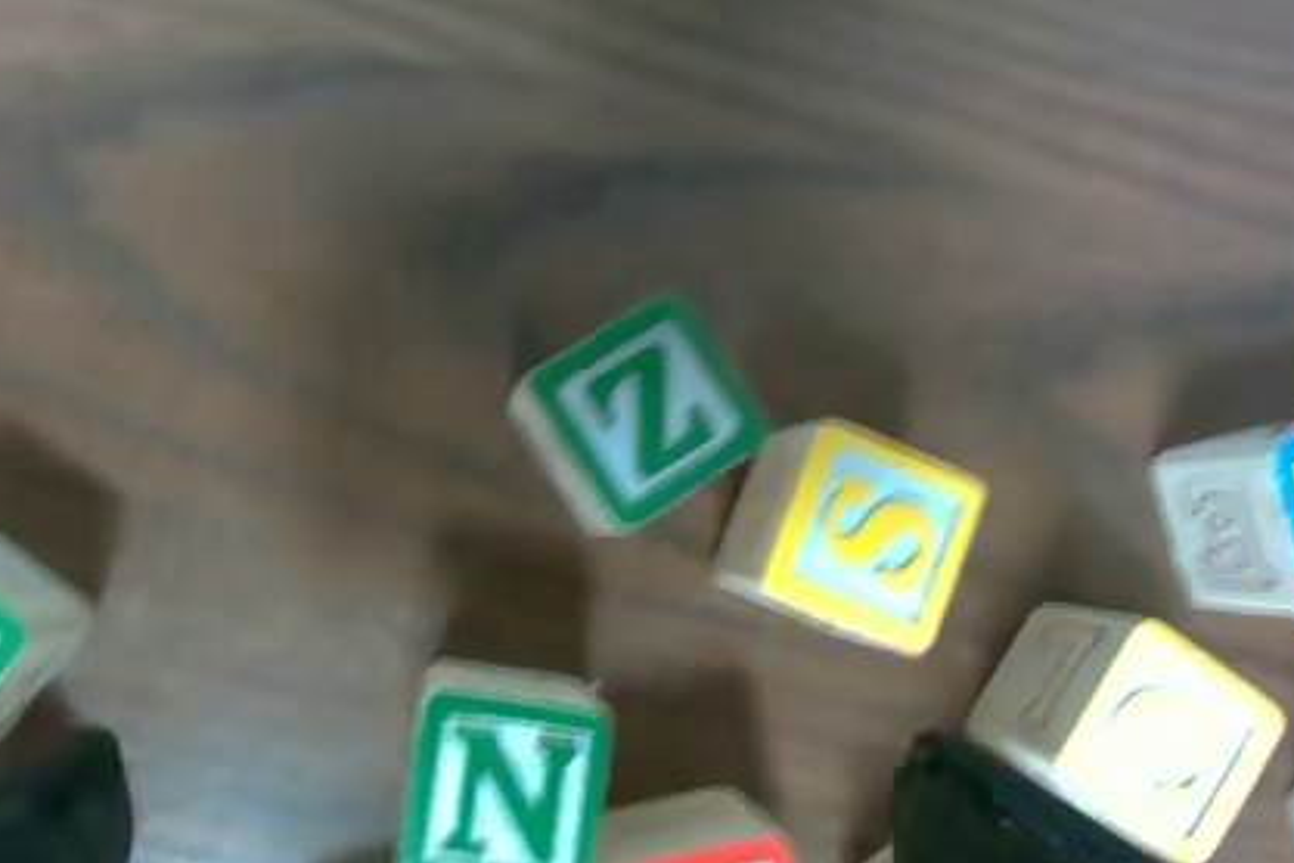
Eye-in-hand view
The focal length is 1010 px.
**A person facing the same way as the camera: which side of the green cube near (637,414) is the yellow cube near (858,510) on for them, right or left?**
Right.

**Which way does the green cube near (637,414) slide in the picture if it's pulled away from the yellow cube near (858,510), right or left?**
Left.

